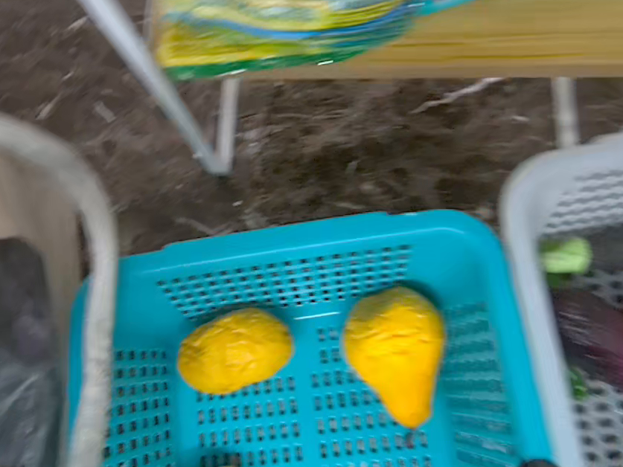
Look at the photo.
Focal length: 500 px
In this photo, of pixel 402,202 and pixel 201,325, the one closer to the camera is pixel 201,325.
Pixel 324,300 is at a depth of 382 mm.
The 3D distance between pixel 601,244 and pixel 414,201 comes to 131 mm.
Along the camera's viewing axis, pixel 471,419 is 337 mm out.
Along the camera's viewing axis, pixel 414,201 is 415 mm out.
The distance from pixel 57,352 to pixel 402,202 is 273 mm.
